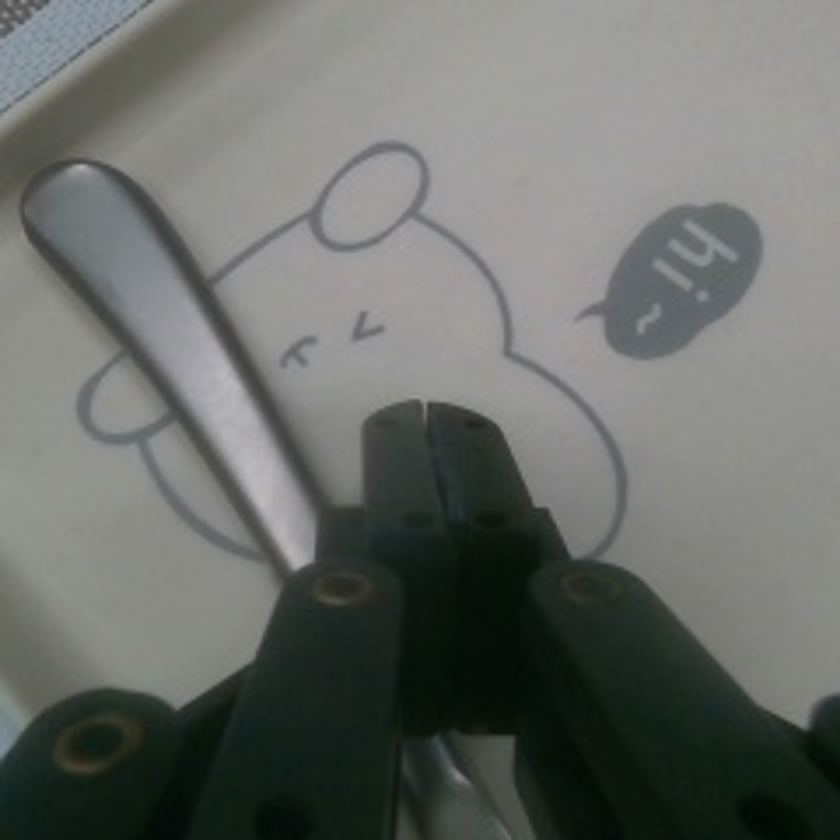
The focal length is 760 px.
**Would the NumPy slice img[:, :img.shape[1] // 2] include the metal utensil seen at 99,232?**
Yes

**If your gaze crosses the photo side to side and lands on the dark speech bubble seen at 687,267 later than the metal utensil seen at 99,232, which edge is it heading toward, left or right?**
Right

